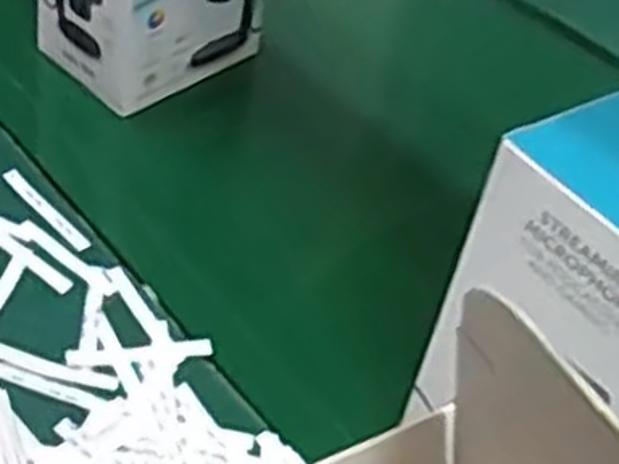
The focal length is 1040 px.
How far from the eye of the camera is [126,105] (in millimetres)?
819

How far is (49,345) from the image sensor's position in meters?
0.630

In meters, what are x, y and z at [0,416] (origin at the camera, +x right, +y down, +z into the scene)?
(-0.174, 0.105, 0.582)

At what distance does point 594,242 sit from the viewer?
460mm

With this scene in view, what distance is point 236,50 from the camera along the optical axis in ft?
2.884

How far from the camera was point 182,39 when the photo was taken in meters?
0.814

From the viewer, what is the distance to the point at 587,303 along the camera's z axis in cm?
46.5

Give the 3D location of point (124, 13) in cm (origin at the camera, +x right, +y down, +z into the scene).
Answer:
(-13.6, -16.2, 75.6)

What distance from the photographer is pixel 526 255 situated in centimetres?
48.4

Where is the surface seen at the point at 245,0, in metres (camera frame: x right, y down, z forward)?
(-0.052, -0.190, 0.846)

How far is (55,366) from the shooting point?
2.029ft

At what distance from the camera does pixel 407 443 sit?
10.42 inches
